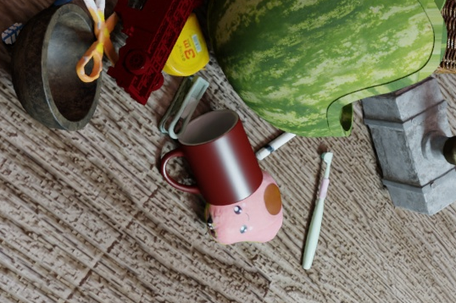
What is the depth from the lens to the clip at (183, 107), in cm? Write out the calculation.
Edge pixels: (199, 76), (166, 135)
Physical size across the view ~ 7.6 cm
Size in pixels = sqrt((199 - 166)**2 + (135 - 76)**2) = 68 px
Focal length ~ 780 px
Depth = focal length * physical size / size in pixels = 780 * 7.6 / 68 = 87.2 cm
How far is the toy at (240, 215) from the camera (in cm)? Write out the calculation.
Edge pixels: (206, 207), (282, 207)
Physical size across the view ~ 8.9 cm
Size in pixels = 282 - 206 = 76 px
Depth = focal length * physical size / size in pixels = 780 * 8.9 / 76 = 91.3 cm
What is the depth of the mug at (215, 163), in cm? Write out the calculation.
Edge pixels: (202, 114), (239, 201)
Physical size across the view ~ 10.7 cm
Size in pixels = sqrt((239 - 202)**2 + (201 - 114)**2) = 95 px
Depth = focal length * physical size / size in pixels = 780 * 10.7 / 95 = 87.9 cm
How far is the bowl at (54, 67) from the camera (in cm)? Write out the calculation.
Edge pixels: (66, 3), (66, 131)
Physical size across the view ~ 12.2 cm
Size in pixels = 131 - 3 = 128 px
Depth = focal length * physical size / size in pixels = 780 * 12.2 / 128 = 74.3 cm
